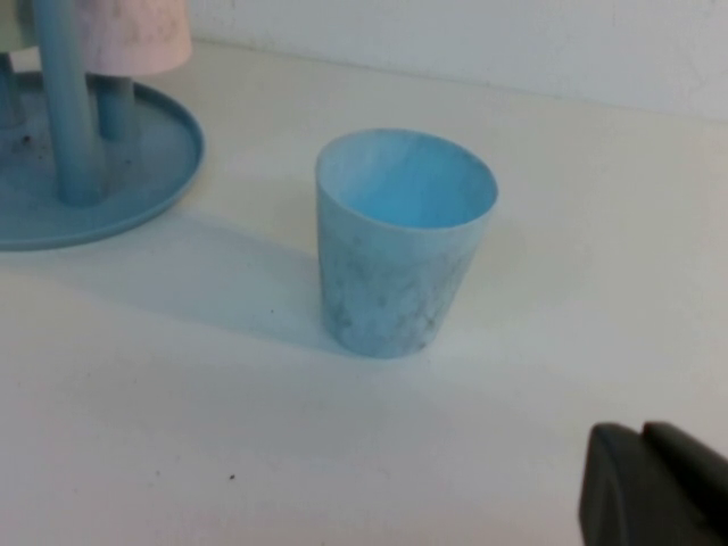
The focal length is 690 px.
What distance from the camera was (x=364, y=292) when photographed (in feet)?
0.98

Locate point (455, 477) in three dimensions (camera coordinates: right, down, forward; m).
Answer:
(0.039, 0.079, 0.289)

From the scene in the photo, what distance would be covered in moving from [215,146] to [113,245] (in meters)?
0.12

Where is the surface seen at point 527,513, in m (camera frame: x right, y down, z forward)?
(0.067, 0.091, 0.281)

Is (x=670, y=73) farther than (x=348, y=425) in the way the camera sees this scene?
Yes

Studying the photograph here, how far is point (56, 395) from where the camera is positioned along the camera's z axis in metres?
0.29

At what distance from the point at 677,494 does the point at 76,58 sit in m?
0.34

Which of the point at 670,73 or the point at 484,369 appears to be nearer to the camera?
the point at 484,369

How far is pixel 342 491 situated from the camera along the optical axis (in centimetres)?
27.7

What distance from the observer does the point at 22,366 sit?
30.1cm

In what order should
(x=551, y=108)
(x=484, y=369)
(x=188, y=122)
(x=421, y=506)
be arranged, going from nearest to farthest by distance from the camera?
(x=421, y=506) < (x=484, y=369) < (x=188, y=122) < (x=551, y=108)

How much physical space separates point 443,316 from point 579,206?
0.575 ft

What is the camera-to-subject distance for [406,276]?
0.29 meters

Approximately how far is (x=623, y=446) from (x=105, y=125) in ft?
1.32

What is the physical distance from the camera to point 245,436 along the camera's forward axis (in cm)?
29.0

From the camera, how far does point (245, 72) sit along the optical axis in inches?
21.01

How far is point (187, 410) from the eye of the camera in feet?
0.97

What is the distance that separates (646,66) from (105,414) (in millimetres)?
479

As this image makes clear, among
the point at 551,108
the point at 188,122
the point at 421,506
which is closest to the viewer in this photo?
the point at 421,506

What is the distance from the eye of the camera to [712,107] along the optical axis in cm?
56.7

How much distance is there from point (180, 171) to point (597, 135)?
0.31 meters

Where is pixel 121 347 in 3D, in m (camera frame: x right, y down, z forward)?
(-0.110, 0.027, 0.316)

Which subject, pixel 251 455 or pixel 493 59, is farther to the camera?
pixel 493 59
